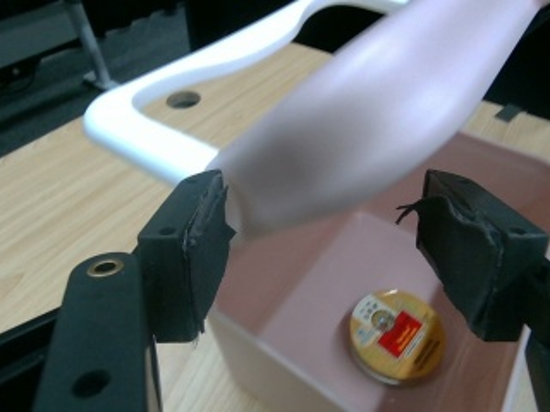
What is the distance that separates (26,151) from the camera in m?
0.476

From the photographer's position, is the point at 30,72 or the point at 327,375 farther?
the point at 30,72

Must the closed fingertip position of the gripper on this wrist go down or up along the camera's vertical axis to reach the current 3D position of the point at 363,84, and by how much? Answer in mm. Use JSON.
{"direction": "up", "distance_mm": 23}

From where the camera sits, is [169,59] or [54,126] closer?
[54,126]

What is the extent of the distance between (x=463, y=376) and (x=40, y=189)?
452mm

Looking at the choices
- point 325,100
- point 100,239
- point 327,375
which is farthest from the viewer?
point 100,239

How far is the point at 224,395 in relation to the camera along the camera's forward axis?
272mm

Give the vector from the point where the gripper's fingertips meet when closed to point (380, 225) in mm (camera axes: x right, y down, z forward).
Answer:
(96, 24, 263)

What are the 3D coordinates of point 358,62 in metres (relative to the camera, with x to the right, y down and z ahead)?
(0.019, -0.033, 0.085)

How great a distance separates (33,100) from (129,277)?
6.609 feet

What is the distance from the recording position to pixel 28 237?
1.247 ft

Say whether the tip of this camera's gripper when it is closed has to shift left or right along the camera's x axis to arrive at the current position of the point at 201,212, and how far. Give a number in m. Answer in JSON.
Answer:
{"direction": "left", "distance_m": 0.028}

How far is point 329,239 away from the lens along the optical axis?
35.7 centimetres

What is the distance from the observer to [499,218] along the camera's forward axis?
7.6 cm

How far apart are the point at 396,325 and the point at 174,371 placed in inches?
6.73

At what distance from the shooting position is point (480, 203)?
3.26 inches

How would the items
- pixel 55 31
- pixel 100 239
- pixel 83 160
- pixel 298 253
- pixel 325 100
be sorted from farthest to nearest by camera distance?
pixel 55 31 → pixel 83 160 → pixel 100 239 → pixel 298 253 → pixel 325 100

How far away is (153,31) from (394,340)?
238.9cm

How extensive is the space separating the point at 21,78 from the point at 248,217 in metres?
2.174

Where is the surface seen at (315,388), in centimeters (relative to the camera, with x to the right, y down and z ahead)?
(1.8, 8.0, 16.2)

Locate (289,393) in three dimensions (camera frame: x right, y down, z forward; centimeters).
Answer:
(0.8, 10.2, 20.0)

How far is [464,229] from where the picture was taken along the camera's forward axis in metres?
0.082

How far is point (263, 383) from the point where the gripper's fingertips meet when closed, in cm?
15.9

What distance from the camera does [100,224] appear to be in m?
0.390

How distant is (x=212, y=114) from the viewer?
1.709 feet

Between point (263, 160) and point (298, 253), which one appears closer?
point (263, 160)

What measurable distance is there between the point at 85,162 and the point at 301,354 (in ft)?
1.132
